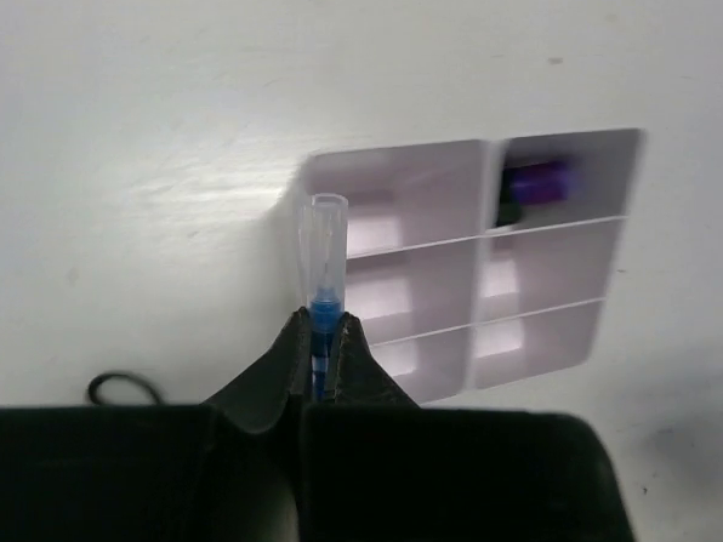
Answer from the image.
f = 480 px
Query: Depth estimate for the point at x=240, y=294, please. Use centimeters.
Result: 32.8 cm
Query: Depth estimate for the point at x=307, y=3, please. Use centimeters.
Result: 34.2 cm
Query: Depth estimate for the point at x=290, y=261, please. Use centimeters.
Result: 33.8 cm
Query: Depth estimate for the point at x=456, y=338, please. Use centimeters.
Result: 29.9 cm
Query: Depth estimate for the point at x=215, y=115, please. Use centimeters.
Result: 32.3 cm
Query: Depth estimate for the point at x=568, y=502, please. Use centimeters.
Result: 3.0 cm
